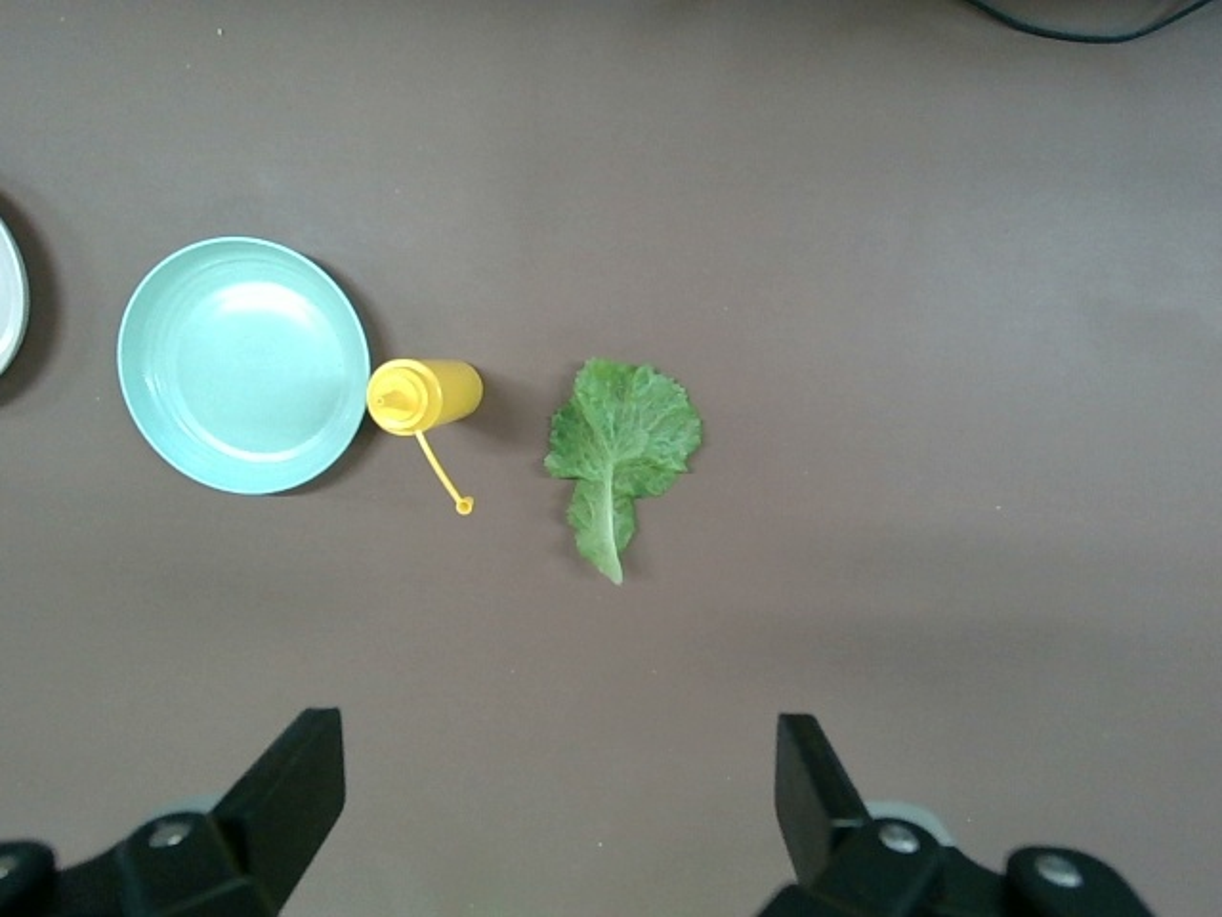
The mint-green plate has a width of 7.8 inches.
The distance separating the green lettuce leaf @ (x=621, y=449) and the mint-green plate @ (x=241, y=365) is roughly 12.3 inches.
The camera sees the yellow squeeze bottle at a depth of 17.6 inches.
